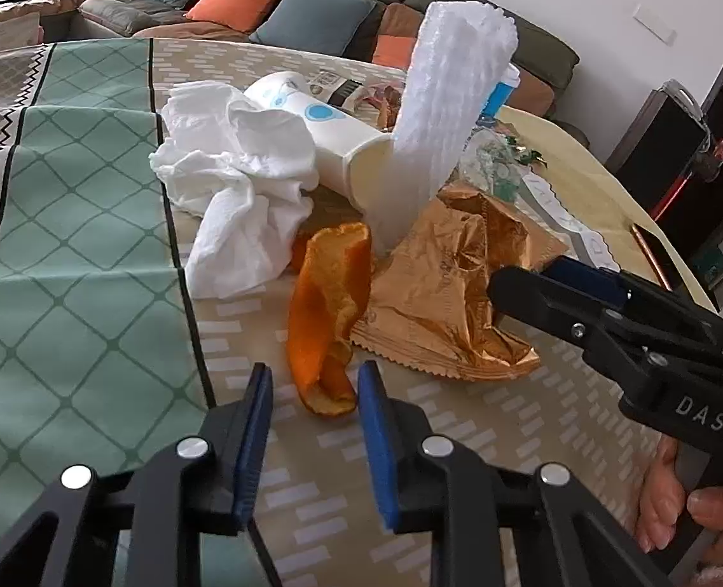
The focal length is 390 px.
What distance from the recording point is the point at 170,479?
6.4 cm

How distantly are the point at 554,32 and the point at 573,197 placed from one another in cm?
136.6

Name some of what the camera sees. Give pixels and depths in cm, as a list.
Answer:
- orange peel [330, 323]: 12.9 cm

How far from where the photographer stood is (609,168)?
1267 millimetres

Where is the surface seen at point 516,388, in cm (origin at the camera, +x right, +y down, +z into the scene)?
(7.0, 4.3, 16.5)

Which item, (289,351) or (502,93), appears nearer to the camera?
(289,351)

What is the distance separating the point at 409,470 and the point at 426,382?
7.3cm

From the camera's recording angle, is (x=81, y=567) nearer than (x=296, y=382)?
Yes

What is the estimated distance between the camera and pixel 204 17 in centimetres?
131.3

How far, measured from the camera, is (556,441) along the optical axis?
0.505 feet

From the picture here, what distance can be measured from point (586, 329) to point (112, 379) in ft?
0.509

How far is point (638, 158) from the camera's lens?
43.56 inches

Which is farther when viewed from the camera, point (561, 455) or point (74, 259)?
point (561, 455)

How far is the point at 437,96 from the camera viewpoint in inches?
4.67

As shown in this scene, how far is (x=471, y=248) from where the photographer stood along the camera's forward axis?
163 mm

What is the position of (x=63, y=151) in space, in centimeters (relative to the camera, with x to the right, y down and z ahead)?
(-14.7, -7.0, 14.4)

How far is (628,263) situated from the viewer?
322mm

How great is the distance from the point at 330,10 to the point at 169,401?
5.109 ft
